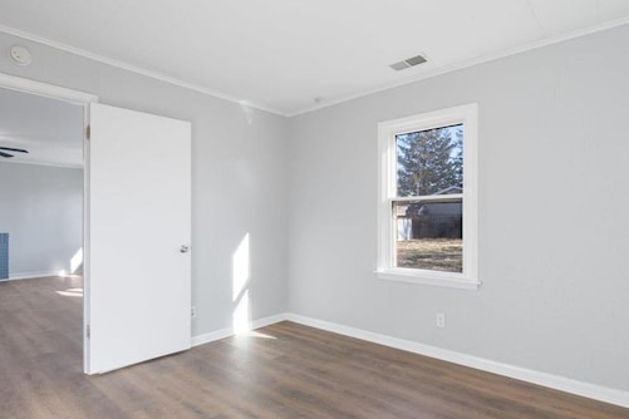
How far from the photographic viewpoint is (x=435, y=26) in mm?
2725

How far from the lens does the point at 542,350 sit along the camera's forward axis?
2.80m

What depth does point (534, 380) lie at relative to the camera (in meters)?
2.82

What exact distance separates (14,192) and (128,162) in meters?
7.02

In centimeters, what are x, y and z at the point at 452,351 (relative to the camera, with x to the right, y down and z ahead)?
(121, 124, 329)

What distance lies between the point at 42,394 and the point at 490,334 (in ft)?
11.2

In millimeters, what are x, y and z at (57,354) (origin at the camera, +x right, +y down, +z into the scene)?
(-2384, 1352, 3690)

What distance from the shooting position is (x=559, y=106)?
2.79m

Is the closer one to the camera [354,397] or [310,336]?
[354,397]

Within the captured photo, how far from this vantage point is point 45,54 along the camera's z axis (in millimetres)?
3073

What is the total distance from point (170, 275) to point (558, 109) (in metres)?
3.48

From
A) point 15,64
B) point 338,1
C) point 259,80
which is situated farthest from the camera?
point 259,80

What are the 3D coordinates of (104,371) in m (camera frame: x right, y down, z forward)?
(-1.70, 1.33, 3.21)

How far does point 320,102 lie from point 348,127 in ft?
1.55

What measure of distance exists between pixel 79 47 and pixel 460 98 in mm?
3079

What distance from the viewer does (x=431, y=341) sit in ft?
11.3

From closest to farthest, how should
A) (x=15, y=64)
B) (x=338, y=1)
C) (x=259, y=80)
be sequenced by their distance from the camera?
(x=338, y=1) → (x=15, y=64) → (x=259, y=80)

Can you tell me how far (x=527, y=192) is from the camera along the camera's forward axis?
9.59 ft

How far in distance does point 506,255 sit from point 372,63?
194 centimetres

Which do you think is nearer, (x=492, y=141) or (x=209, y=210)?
(x=492, y=141)

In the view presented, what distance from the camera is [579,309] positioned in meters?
2.66

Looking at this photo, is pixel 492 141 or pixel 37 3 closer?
pixel 37 3

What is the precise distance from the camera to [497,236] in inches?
121
